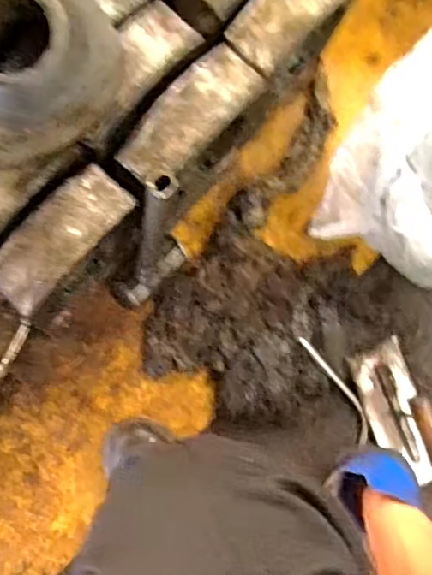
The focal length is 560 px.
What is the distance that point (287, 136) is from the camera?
80.4 cm

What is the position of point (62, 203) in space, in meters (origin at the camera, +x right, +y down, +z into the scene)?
(-0.150, -0.079, 0.549)

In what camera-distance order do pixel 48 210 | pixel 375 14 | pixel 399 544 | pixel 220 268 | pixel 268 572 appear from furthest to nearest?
1. pixel 375 14
2. pixel 220 268
3. pixel 48 210
4. pixel 399 544
5. pixel 268 572

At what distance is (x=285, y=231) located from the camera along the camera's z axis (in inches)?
31.44

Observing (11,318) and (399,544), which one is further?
(11,318)

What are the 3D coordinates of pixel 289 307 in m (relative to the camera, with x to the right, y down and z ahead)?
(0.092, 0.031, 0.757)

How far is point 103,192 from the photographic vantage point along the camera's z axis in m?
0.558

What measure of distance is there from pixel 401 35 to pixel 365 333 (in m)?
0.421

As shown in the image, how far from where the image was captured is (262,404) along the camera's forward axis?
71.2cm

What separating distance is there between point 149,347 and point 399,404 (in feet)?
1.102

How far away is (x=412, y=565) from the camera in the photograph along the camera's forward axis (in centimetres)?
44.5

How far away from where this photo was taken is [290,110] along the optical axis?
81.5 centimetres

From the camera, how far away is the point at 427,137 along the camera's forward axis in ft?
2.179

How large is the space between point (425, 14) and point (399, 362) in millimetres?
484

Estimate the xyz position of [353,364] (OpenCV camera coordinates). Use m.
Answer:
(0.176, 0.104, 0.756)

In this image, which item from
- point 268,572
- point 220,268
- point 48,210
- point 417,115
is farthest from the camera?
point 220,268

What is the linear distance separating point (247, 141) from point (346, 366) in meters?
0.319

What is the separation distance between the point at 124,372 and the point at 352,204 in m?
0.351

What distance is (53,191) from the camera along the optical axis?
55.4 cm

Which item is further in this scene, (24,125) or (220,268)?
(220,268)

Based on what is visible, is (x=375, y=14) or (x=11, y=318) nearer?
(x=11, y=318)

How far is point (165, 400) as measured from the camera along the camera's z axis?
70.9 centimetres

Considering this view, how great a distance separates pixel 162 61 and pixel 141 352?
0.329 m
